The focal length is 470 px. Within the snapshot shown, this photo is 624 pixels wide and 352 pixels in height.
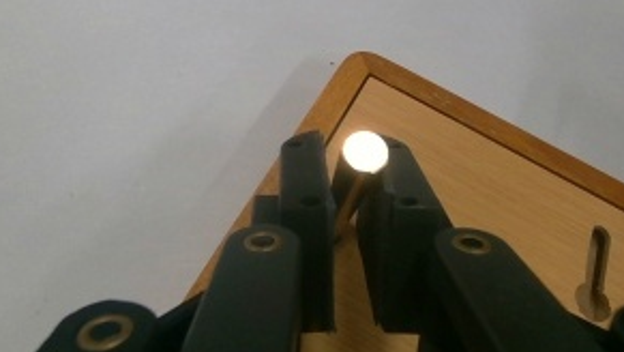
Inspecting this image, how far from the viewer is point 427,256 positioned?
79 millimetres

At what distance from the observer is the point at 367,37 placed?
17.4 cm

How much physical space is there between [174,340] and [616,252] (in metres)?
0.127

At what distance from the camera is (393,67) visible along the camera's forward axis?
0.138 m

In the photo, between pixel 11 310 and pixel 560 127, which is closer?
pixel 11 310

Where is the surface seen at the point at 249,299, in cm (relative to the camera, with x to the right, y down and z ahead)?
(-0.8, 1.6, 6.0)

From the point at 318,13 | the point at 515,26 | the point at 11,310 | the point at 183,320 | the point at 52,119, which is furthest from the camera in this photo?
the point at 515,26

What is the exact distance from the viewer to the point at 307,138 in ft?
0.332

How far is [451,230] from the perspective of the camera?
0.074 meters

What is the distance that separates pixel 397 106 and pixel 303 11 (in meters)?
0.061

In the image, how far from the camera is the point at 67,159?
11.9cm

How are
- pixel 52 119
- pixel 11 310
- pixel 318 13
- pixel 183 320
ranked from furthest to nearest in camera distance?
pixel 318 13, pixel 52 119, pixel 11 310, pixel 183 320

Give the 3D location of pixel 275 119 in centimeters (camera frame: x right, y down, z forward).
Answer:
(-1.1, -1.8, 14.6)

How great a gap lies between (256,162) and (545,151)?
0.283ft

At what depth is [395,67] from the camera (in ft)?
0.452

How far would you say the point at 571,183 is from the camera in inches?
5.44

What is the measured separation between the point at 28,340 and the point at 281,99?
0.094 meters

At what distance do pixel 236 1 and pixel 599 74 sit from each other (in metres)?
0.168

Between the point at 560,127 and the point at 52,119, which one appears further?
the point at 560,127

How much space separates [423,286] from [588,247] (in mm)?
79

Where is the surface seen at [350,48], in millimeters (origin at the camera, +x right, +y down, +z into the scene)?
(14, -46, 169)

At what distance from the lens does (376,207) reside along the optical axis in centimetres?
8.6

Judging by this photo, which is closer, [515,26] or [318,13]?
[318,13]
